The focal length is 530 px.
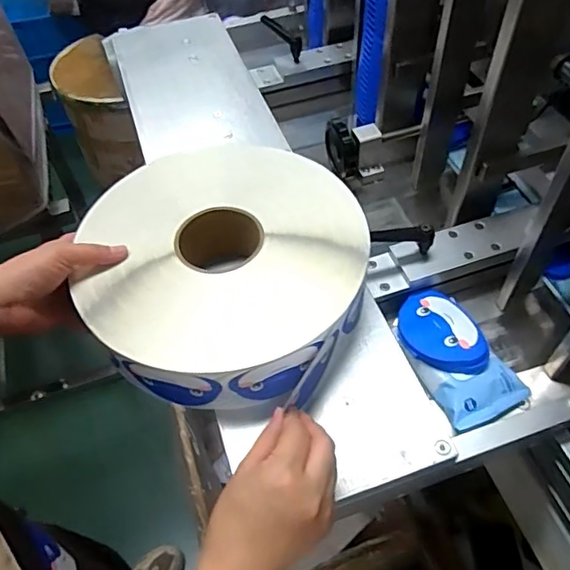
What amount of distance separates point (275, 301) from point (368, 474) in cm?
15.9

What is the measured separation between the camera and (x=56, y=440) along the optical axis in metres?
1.473

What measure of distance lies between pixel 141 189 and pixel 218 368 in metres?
0.225

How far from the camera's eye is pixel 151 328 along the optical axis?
44.1cm

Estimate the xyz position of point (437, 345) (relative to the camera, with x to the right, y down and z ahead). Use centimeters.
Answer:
(14.6, 5.8, 50.7)

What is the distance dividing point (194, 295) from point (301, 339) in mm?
102

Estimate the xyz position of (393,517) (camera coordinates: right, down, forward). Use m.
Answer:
(0.214, 0.459, 1.045)

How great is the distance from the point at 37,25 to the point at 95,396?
4.210 feet

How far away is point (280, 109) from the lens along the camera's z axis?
0.816 meters

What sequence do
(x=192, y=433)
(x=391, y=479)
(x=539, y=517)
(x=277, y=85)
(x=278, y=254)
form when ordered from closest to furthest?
1. (x=391, y=479)
2. (x=278, y=254)
3. (x=539, y=517)
4. (x=277, y=85)
5. (x=192, y=433)

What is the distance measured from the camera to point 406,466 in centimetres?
42.9

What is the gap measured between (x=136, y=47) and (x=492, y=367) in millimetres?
688

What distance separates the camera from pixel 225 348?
1.395ft

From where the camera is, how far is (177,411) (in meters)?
1.086

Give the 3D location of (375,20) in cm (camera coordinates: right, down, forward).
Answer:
(11.2, -32.8, 65.6)

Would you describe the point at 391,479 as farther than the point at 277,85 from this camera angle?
No

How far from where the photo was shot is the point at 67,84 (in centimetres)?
158.2

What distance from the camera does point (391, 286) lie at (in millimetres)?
549

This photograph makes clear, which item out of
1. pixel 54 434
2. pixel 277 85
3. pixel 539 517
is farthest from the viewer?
pixel 54 434

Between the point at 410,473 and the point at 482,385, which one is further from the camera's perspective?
the point at 482,385

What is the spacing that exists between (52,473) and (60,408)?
175 millimetres

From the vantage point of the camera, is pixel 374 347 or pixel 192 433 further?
pixel 192 433

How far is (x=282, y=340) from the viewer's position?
425mm
